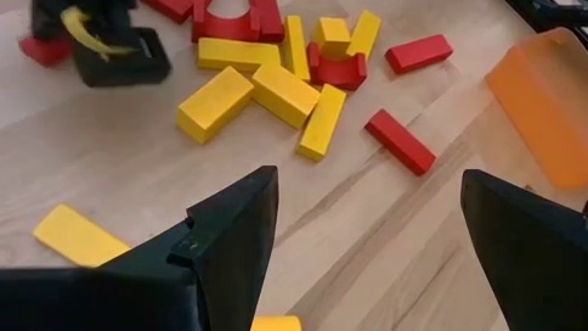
### Do the fingers need to come up or go down in the wrist cam's view to aim at the yellow block at (x=66, y=231)?
In the wrist camera frame, the gripper points at the yellow block at (x=66, y=231) by going down.

### Range to the yellow block at (x=66, y=231)?
The distance from the camera to the yellow block at (x=66, y=231) is 10.1in.

### Based on this wrist cam shot, is the yellow block at (x=66, y=231) left of where the TCP is now? True or false?
True

